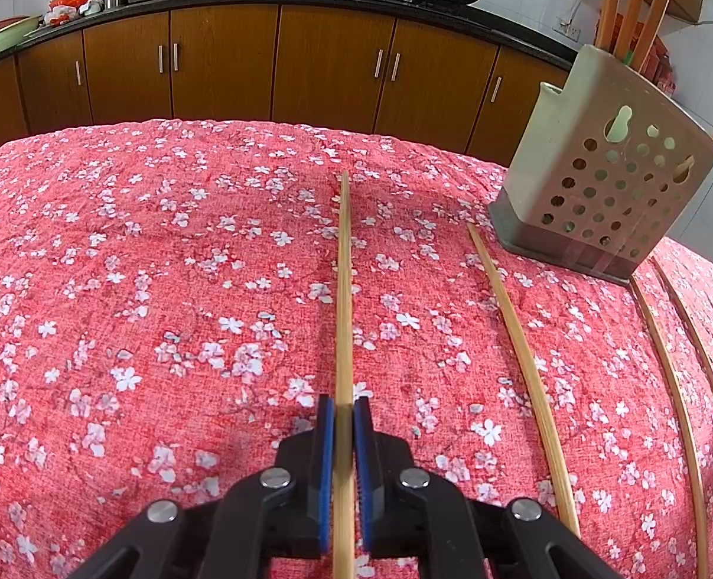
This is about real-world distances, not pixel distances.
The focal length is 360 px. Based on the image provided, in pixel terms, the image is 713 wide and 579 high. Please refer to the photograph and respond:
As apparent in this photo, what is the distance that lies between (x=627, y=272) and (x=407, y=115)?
1136mm

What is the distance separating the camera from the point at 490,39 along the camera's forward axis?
958 millimetres

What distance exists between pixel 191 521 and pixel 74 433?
0.07 metres

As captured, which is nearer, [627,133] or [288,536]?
[288,536]

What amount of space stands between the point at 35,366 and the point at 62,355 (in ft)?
0.05

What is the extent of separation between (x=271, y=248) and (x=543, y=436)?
0.496 feet

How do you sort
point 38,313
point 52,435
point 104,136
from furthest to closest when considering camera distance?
point 104,136 > point 38,313 > point 52,435

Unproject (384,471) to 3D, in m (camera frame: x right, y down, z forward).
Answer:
(0.007, 0.044, 0.081)

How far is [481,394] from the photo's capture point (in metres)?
0.14

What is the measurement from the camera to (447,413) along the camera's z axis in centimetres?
12.9

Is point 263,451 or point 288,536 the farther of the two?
point 263,451

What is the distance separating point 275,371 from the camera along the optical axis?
129mm

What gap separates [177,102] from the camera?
3.457ft

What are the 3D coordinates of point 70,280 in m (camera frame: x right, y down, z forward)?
(-0.141, -0.008, 0.138)

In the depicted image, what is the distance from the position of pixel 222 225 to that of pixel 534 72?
1.35 metres

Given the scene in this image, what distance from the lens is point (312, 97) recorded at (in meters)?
1.11

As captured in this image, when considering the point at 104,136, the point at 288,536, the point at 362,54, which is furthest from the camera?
the point at 362,54

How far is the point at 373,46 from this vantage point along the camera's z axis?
0.99 metres

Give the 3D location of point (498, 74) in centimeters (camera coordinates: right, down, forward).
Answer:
(50.3, -77.0, 105.1)

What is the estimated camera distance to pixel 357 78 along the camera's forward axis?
107.6cm

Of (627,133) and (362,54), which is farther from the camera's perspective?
(362,54)

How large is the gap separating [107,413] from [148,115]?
136.1 centimetres

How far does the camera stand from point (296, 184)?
22.1 centimetres
